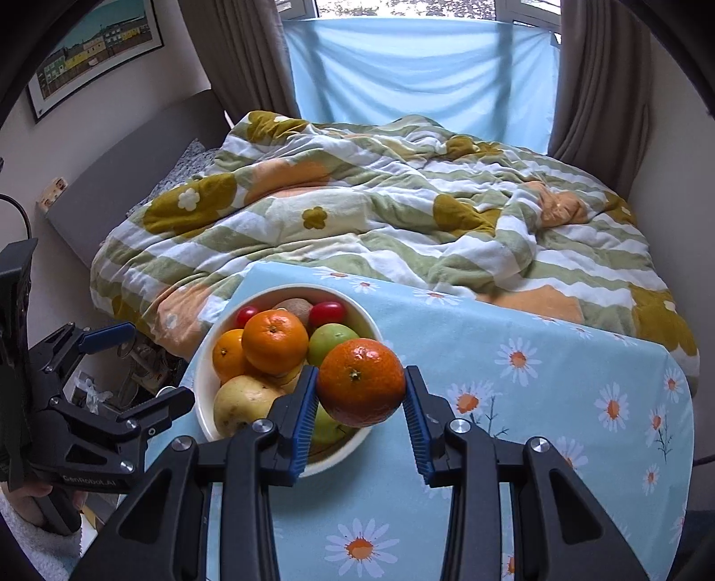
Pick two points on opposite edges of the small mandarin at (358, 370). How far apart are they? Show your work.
Physical span: about 3.6 cm
Endpoints: (352, 338), (369, 426)
Apparent span = sqrt((369 - 352)^2 + (426 - 338)^2) = 90 px
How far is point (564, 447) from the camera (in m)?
0.185
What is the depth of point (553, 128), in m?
0.811
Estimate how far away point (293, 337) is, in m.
0.220
